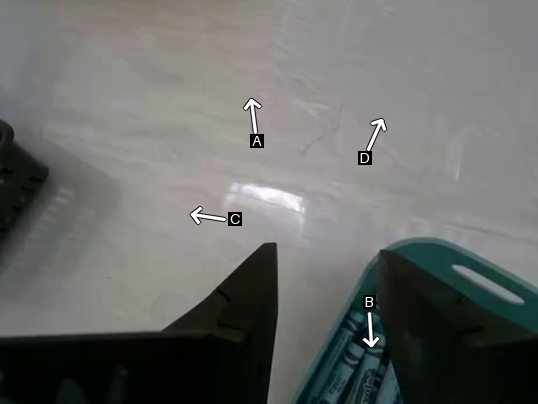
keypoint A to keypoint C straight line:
8 centimetres
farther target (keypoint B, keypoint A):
Keypoint A
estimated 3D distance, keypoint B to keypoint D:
14 centimetres
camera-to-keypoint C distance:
23 centimetres
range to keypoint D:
23 centimetres
